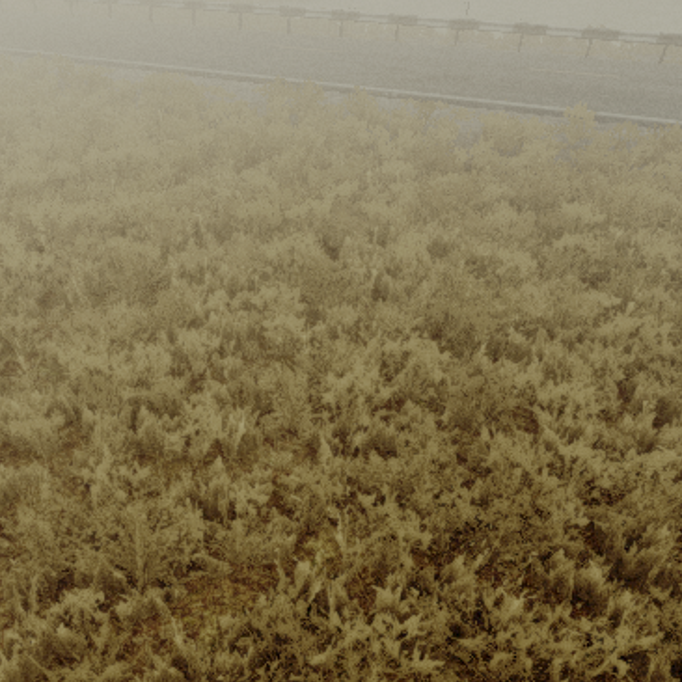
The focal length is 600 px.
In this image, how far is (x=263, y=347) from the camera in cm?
618

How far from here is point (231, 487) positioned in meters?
4.25

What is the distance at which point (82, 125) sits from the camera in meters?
11.3

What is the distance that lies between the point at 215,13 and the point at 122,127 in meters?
18.1

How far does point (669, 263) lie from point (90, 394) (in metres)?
6.84

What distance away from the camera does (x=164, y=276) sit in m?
6.79

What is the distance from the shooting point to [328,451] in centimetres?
463

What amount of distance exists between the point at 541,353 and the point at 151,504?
4053mm

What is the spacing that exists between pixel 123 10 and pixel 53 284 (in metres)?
25.0

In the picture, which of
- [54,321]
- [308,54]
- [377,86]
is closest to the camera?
[54,321]

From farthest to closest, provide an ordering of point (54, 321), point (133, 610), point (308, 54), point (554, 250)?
point (308, 54) → point (554, 250) → point (54, 321) → point (133, 610)

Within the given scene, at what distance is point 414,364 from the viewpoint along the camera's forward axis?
5.54m

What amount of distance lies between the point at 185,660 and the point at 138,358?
109 inches

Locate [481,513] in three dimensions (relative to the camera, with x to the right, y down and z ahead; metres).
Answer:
(0.89, 1.13, 4.06)

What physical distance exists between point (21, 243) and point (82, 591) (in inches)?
187

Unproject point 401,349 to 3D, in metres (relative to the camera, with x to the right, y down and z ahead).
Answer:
(0.51, 0.08, 5.52)

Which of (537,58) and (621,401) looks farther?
(537,58)

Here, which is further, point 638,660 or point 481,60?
point 481,60

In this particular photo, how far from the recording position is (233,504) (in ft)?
14.4

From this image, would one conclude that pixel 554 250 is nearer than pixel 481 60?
Yes

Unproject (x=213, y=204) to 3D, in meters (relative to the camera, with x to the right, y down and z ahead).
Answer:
(-1.82, -1.91, 8.20)

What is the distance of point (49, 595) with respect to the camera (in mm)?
3669

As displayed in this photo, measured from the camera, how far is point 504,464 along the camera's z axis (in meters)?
4.47
